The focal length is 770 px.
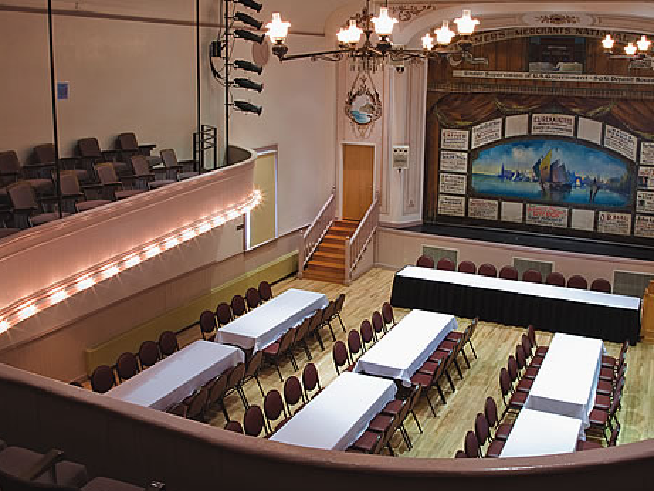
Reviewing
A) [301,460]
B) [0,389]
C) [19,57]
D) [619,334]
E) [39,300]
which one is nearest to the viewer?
[301,460]

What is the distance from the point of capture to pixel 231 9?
1399 centimetres

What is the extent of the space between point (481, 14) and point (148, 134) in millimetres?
7350

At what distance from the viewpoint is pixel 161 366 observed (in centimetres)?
1007

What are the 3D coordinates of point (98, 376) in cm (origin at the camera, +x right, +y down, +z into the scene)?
(-277, 159, 952)

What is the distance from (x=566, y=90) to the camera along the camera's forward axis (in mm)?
16125

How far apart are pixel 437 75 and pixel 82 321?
10.2 metres

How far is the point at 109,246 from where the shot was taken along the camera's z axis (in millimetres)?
9202

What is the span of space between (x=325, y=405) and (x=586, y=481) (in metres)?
5.36

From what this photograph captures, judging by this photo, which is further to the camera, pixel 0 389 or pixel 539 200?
pixel 539 200

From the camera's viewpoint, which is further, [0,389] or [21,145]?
[21,145]

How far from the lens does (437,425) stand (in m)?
10.4

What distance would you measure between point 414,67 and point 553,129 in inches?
134

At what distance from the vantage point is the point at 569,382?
9.66 metres

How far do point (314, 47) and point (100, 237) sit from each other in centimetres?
917

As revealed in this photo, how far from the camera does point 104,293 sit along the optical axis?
418 inches

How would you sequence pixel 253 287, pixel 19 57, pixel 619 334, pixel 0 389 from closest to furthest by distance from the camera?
pixel 0 389, pixel 19 57, pixel 619 334, pixel 253 287

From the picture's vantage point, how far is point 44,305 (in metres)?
8.28

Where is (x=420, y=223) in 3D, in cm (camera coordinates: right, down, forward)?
(223, -52, 1822)

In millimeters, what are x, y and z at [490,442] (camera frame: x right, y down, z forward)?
(1933, 2327, 9046)

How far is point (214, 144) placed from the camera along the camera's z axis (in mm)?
14481

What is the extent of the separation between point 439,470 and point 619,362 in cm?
798

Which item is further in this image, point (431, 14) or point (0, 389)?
point (431, 14)
